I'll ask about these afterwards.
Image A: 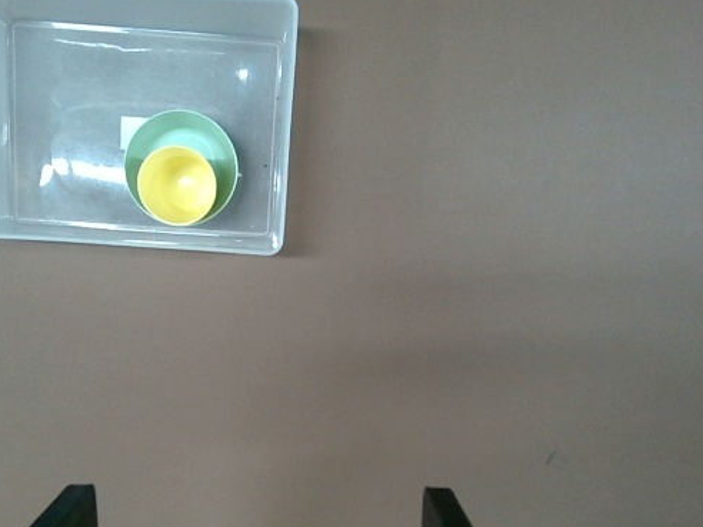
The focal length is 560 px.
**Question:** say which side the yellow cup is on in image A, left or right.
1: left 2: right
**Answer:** 1

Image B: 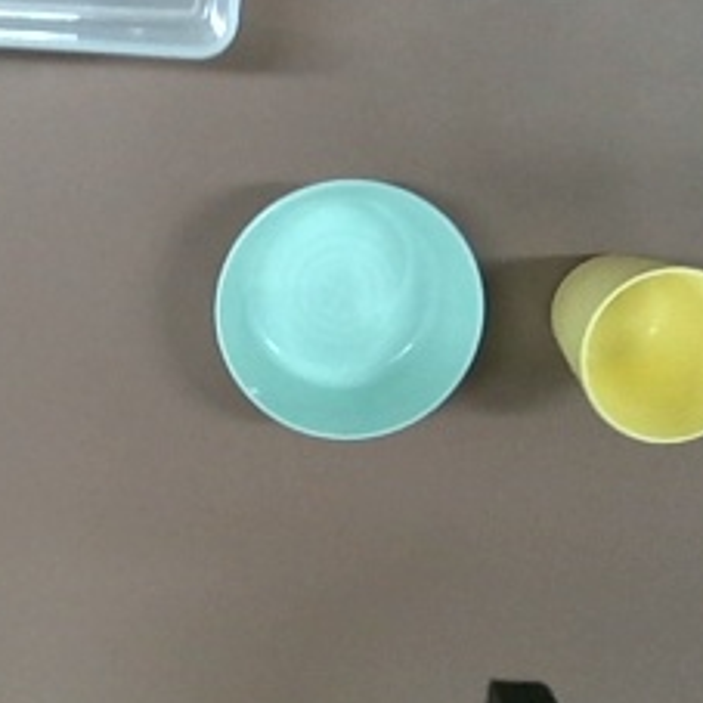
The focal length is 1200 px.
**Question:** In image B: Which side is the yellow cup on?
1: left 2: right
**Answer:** 2

